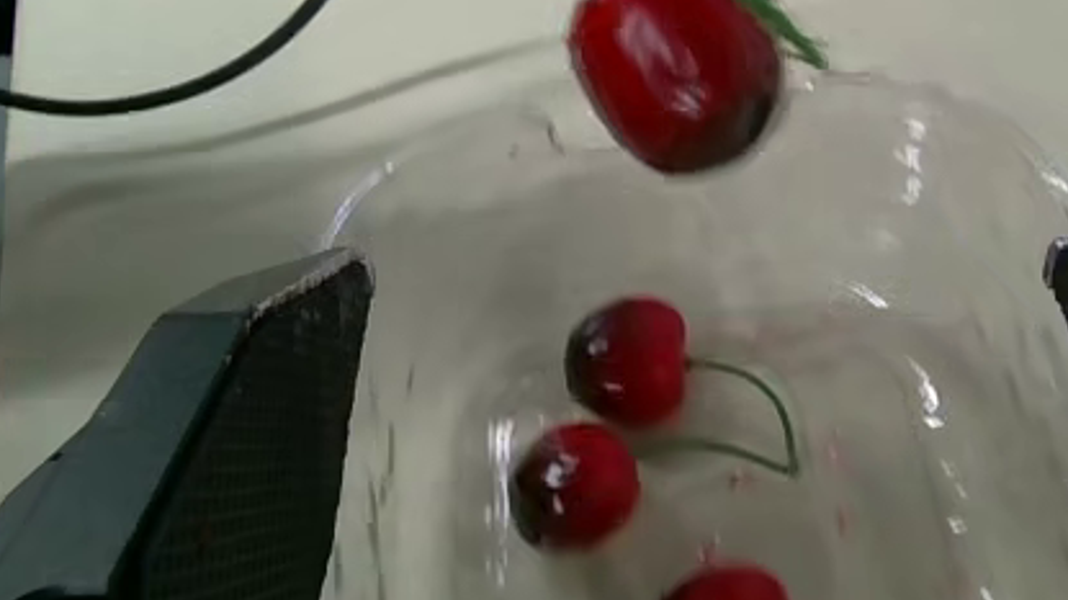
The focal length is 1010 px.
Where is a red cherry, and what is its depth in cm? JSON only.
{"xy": [678, 65], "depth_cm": 11.3}
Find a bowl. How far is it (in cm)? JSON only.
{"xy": [855, 263], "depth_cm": 27.9}
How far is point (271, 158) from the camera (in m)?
0.319
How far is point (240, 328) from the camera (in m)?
0.072
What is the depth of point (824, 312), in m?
0.264
